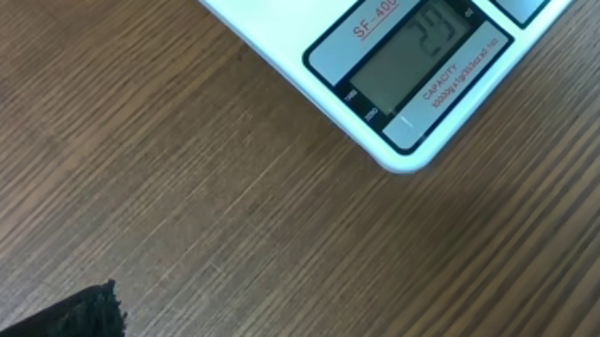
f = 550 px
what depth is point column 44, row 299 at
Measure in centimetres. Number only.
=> 21.9
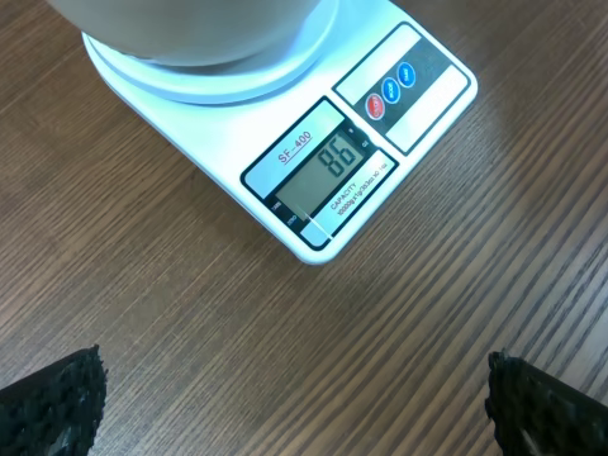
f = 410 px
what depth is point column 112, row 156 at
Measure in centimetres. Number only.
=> 22.9
